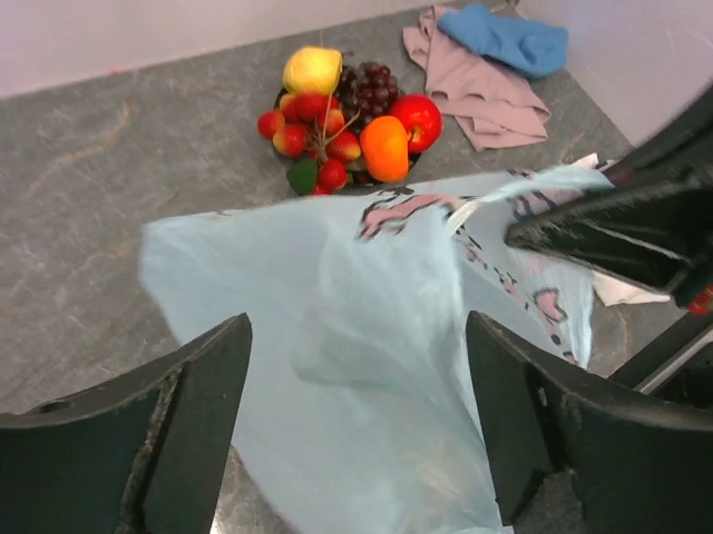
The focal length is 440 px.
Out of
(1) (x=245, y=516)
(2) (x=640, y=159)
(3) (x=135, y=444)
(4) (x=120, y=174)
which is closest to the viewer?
(3) (x=135, y=444)

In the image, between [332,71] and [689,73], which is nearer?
[332,71]

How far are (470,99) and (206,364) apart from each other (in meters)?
0.721

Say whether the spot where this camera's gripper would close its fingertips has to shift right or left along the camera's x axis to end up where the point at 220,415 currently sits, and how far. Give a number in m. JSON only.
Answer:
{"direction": "left", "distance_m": 0.036}

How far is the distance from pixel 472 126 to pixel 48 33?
59.2 cm

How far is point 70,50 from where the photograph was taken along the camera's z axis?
0.556m

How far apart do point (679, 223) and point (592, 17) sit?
0.818 m

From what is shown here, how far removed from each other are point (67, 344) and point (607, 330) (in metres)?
0.678

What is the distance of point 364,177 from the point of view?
0.597m

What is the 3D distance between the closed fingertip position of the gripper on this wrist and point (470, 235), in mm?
101

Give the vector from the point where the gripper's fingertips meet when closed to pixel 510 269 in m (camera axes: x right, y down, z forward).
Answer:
(0.076, -0.018, 0.071)

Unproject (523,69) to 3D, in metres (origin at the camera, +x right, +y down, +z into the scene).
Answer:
(0.274, -0.340, 0.740)

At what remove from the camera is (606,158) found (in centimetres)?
75.9

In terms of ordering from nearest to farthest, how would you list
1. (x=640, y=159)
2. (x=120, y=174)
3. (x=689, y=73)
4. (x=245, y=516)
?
(x=640, y=159), (x=245, y=516), (x=120, y=174), (x=689, y=73)

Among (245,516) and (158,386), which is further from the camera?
(245,516)

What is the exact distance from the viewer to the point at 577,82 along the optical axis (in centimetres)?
82.9

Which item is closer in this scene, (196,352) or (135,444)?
(135,444)

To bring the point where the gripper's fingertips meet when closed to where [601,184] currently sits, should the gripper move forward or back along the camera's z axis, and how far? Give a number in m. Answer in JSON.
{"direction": "forward", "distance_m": 0.046}

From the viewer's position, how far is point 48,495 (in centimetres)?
5.7

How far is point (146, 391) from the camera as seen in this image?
0.267 feet

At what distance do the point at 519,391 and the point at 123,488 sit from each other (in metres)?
0.080

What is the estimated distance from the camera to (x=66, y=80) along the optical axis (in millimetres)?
581

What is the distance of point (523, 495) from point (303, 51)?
609mm

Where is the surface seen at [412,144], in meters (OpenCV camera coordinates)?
(0.068, -0.171, 0.598)

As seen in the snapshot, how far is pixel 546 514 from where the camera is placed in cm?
8.5

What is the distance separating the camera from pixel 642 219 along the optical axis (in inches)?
7.64

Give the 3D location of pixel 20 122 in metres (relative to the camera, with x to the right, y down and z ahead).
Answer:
(-0.433, -0.184, 0.545)
